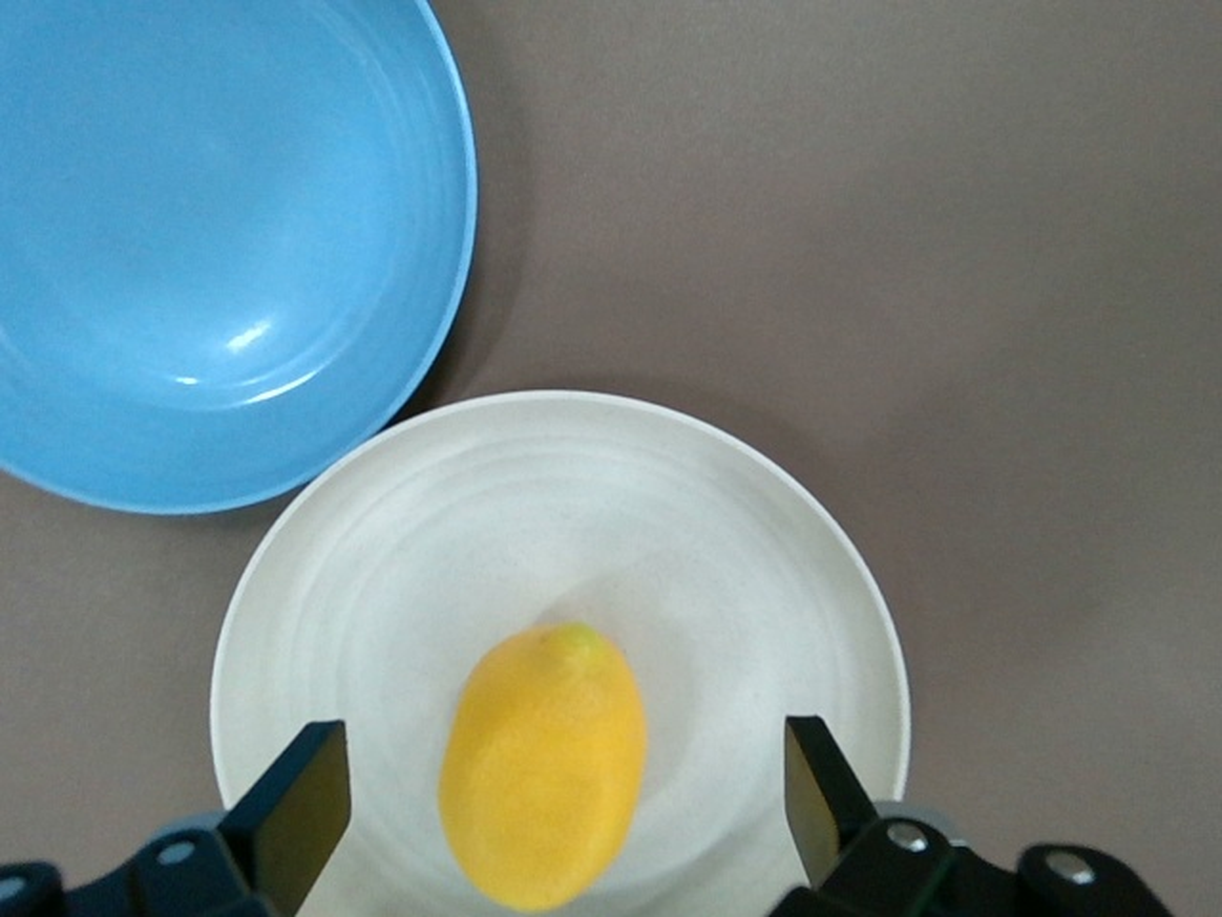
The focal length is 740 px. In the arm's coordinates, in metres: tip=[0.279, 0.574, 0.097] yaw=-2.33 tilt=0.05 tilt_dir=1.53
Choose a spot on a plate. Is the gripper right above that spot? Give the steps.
Plate: at (499, 514)
Going straight down, the gripper lands at: (592, 596)
Gap right in the image ≈ -0.031 m
Gap up in the image ≈ 0.028 m
Image right, in the arm's axes = (cos(yaw), sin(yaw)) = (cos(-2.33), sin(-2.33)) = (-0.688, -0.725)
Image up, in the arm's axes = (-sin(yaw), cos(yaw)) = (0.725, -0.688)
Move = gap right · image right + gap up · image up = -0.031 · (-0.688, -0.725) + 0.028 · (0.725, -0.688) = (0.042, 0.003) m
New position = tip + move = (0.279, 0.574) + (0.042, 0.003) = (0.321, 0.577) m
Distance to move = √(0.042² + 0.003²) = 0.042 m
Lined up (within 0.02 m)? 0.042 ≥ 0.02, so no
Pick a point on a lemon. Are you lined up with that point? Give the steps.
Lemon: at (545, 753)
Going straight down, the gripper lands at: (592, 596)
Gap right in the image ≈ -0.011 m
Gap up in the image ≈ -0.031 m
Image right, in the arm's axes = (cos(yaw), sin(yaw)) = (cos(-2.33), sin(-2.33)) = (-0.688, -0.725)
Image up, in the arm's axes = (-sin(yaw), cos(yaw)) = (0.725, -0.688)
Move = gap right · image right + gap up · image up = -0.011 · (-0.688, -0.725) + (-0.031) · (0.725, -0.688) = (-0.015, 0.029) m
New position = tip + move = (0.279, 0.574) + (-0.015, 0.029) = (0.264, 0.603) m
Distance to move = √((-0.015)² + 0.029²) = 0.033 m
Lined up (within 0.02 m)? 0.033 ≥ 0.02, so no
